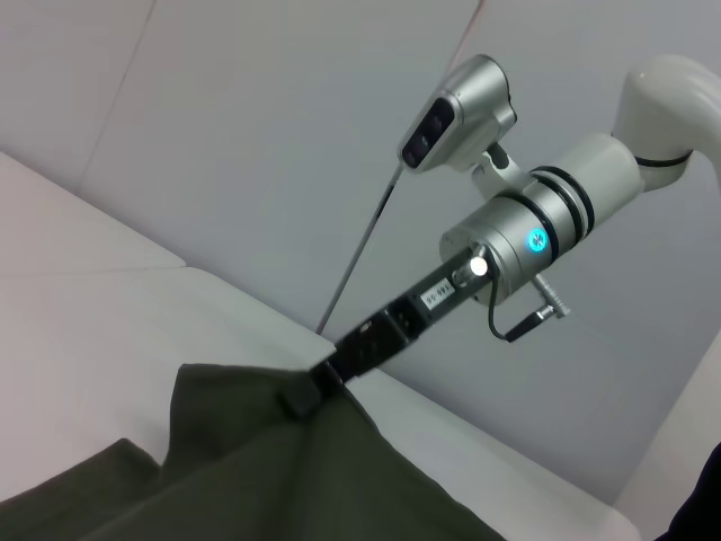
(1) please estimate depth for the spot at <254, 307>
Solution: around 80.2 cm
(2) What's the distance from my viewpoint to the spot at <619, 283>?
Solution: around 73.0 cm
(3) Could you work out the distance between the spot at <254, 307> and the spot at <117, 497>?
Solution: around 45.0 cm
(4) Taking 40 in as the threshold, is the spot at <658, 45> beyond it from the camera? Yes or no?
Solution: no
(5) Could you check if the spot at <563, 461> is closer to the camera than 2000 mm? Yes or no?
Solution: yes
